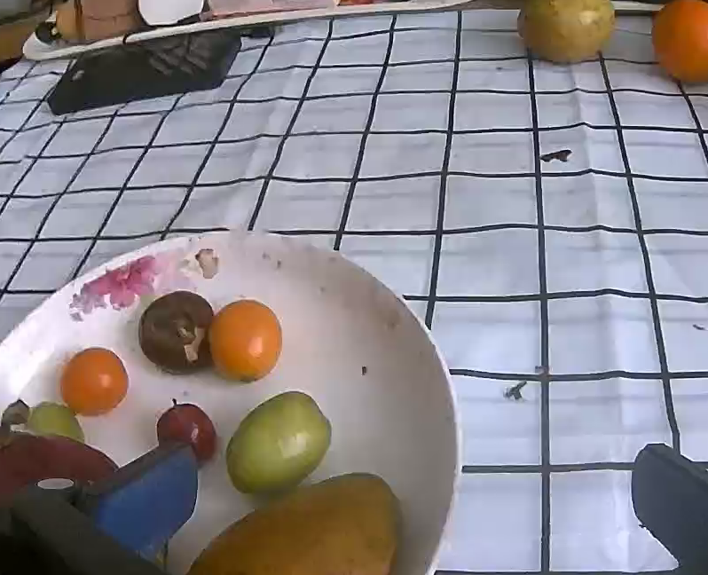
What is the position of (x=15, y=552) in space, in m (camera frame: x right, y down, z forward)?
(-0.047, 0.036, 0.078)

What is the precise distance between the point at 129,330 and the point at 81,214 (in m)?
0.121

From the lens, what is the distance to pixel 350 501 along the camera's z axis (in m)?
0.184

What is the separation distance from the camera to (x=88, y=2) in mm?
469

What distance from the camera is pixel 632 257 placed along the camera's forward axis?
270 mm

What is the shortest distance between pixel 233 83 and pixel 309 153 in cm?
11.2

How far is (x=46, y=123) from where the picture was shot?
45.0 centimetres

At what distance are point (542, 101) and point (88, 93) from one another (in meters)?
0.320

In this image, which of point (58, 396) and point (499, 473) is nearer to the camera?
point (499, 473)

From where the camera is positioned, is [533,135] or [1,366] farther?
[533,135]

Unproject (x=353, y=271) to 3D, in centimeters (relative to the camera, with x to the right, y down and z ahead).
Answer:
(0.0, -0.6, 25.1)

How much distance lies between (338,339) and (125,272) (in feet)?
0.329

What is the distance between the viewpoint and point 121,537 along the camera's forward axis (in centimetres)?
9.5

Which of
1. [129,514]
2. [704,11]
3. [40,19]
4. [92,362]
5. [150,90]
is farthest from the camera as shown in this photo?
[40,19]

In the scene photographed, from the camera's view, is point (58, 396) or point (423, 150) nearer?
point (58, 396)

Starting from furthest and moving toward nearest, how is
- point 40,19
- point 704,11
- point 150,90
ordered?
point 40,19 > point 150,90 > point 704,11

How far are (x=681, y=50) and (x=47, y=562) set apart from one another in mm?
385

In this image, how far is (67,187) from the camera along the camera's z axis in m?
0.387

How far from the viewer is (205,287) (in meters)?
0.281

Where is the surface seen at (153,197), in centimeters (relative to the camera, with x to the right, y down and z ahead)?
(-11.4, -5.0, 36.1)

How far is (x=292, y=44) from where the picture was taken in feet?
1.490

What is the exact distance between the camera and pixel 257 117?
394mm

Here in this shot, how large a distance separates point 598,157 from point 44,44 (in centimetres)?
49.3
